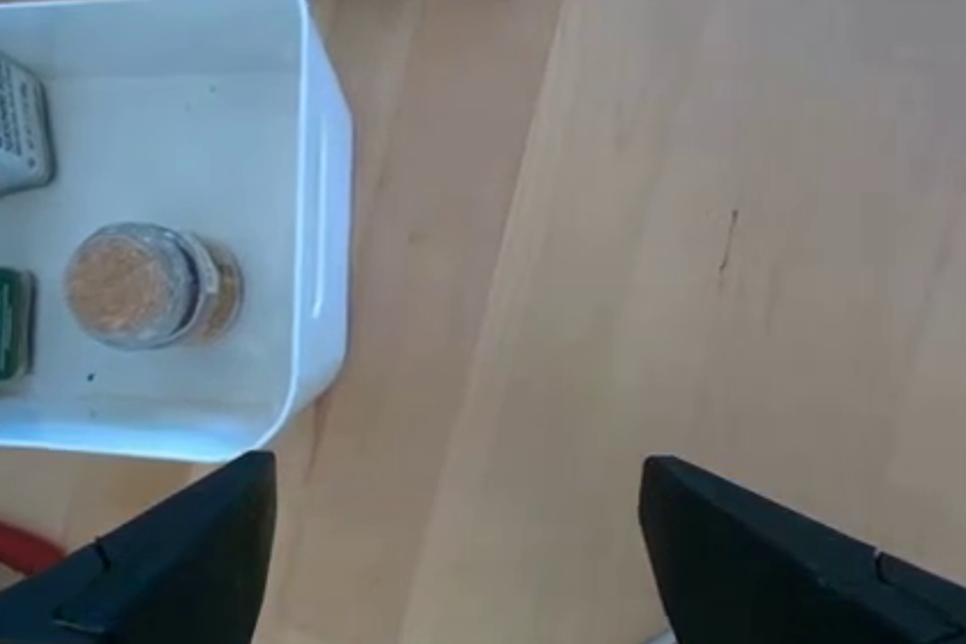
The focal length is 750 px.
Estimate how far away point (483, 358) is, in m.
0.267
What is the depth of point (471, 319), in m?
0.267
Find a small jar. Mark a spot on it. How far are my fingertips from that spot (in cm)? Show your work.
Where the fingertips would meet: pixel (456, 486), depth ≈ 11.0 cm
Small jar: pixel (153, 280), depth ≈ 22.2 cm
Forward = object depth - fingertip depth = 22.2 - 11.0 = 11.2 cm
Right of the fingertips ≈ -8.0 cm
Down from the fingertips ≈ -4.1 cm
Total distance = √(forward² + right² + down²) = √(11.2² + (-8.0)² + (-4.1)²) = 14.4 cm
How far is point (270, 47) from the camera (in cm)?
25.7
